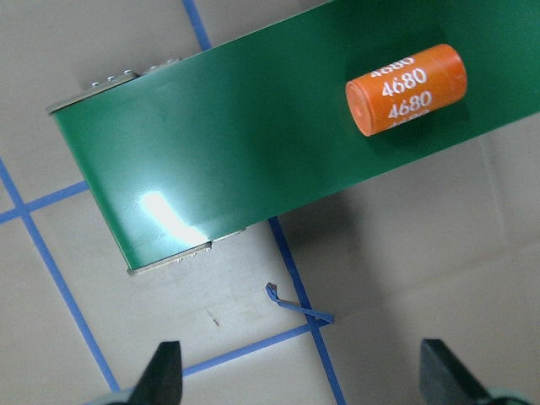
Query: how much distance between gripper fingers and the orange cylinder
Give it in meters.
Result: 0.22 m.
